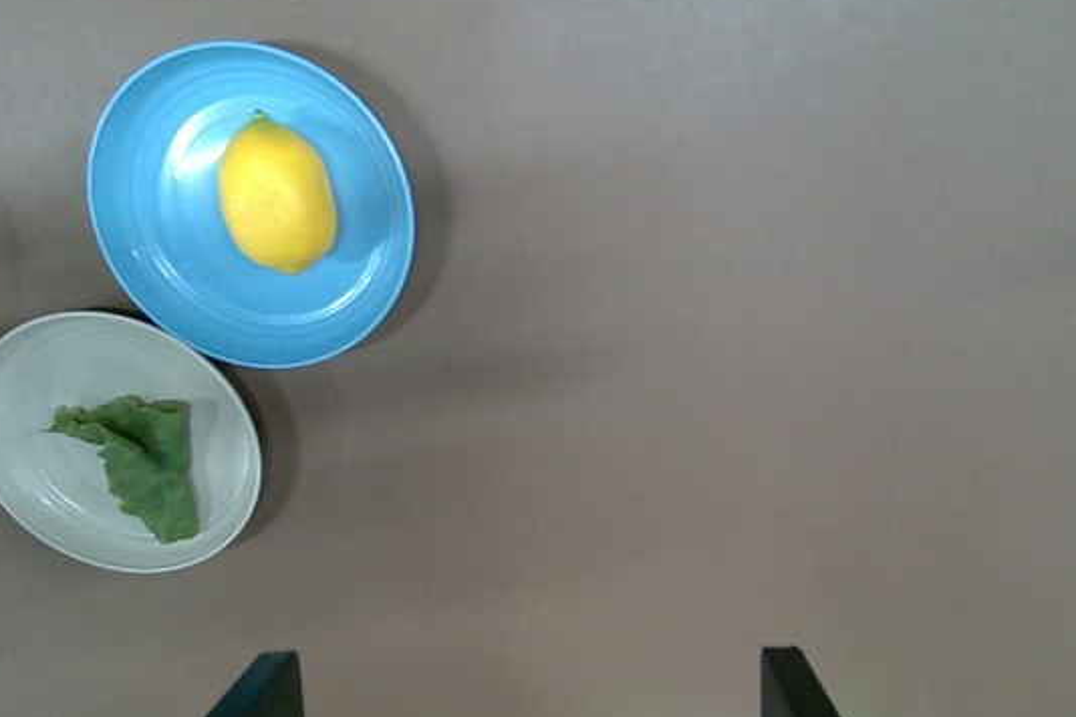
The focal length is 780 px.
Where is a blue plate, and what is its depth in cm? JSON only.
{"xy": [166, 129], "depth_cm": 47.2}
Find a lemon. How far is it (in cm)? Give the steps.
Position in the image: (273, 180)
Opposite edges: (255, 114), (294, 272)
Size in the image = √((294 − 255)² + (272 − 114)²) = 163 px
True size ≈ 9.2 cm
Depth = focal length × true size ÷ size in the image = 780 × 9.2 ÷ 163 = 44.0 cm
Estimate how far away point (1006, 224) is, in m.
0.494
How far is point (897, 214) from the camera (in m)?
0.493
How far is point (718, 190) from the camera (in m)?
0.489
